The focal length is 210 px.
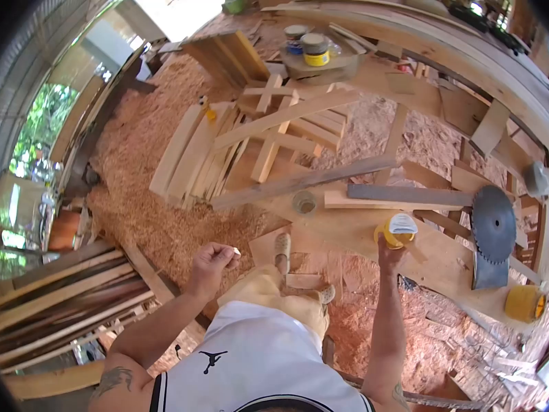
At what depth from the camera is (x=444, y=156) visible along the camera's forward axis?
4.274ft

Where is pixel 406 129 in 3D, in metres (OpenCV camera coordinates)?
(1.085, -0.647, 1.419)

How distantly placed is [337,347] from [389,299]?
31.60 inches

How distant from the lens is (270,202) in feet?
2.52

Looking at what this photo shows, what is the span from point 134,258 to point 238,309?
1.71 meters

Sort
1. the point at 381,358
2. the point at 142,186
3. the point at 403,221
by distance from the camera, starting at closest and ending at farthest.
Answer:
the point at 381,358, the point at 403,221, the point at 142,186

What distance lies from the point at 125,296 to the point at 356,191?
2.10 meters

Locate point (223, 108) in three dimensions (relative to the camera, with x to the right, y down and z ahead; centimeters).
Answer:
(-35.5, -67.7, 132.6)

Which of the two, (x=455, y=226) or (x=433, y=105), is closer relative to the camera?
(x=455, y=226)

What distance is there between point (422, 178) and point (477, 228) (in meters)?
0.32

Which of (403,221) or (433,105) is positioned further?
(433,105)

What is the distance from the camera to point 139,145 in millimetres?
1900

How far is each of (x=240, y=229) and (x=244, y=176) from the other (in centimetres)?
83.8

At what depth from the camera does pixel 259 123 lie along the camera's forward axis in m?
0.73

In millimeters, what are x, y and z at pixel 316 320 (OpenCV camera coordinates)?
(147, 406, 664)

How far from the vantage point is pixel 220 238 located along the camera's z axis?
1.66 meters

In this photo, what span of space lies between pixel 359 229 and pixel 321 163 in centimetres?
97.9

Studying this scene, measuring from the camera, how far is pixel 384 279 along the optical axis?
507 mm

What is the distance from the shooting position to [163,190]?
132.1 cm

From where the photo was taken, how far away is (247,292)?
0.66 m

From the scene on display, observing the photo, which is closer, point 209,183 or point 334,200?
point 334,200

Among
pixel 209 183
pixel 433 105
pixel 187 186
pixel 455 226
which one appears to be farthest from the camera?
pixel 209 183

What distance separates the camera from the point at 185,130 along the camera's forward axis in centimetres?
133.7
